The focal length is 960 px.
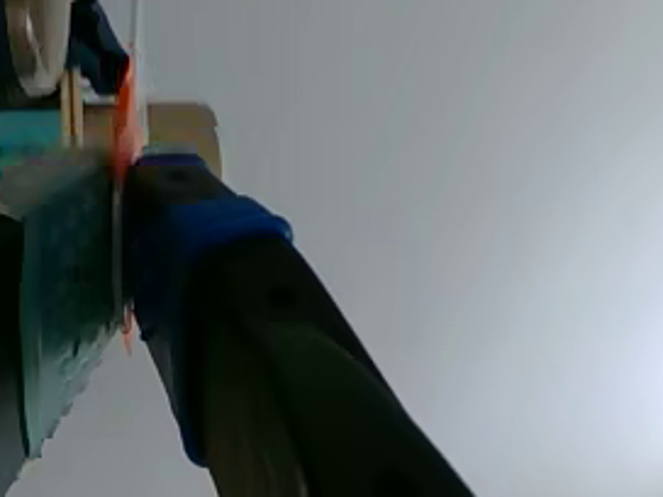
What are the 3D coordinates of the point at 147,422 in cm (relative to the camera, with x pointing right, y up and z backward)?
(-32.6, -30.5, -168.4)

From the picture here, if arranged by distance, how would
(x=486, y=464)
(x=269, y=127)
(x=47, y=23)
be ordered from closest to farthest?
(x=47, y=23), (x=269, y=127), (x=486, y=464)

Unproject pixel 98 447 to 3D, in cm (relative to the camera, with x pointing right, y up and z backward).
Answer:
(-42.3, -35.9, -172.4)

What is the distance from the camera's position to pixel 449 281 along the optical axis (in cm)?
147.8

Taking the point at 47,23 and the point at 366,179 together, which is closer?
the point at 47,23

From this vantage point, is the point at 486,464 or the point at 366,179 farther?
the point at 486,464

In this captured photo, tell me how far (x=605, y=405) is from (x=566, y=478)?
267 mm

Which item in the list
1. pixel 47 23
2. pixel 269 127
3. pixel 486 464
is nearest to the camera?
pixel 47 23

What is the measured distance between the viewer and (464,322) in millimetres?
1559

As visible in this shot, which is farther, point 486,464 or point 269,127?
point 486,464

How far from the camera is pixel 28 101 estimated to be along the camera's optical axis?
22.98 inches

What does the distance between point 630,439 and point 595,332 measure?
373 mm

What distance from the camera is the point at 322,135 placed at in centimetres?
122.0

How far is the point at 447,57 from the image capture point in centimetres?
115.0

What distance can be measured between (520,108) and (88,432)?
954 millimetres

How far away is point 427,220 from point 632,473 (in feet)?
2.985

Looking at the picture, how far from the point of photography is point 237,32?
1080 millimetres

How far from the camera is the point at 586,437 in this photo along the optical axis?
1.868m

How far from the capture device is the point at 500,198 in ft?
4.426

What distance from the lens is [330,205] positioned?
51.94 inches

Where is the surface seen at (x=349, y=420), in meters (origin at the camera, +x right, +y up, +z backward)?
(0.001, -0.013, -0.075)

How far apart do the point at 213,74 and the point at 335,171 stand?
23.2 cm

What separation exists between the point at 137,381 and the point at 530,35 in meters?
0.856
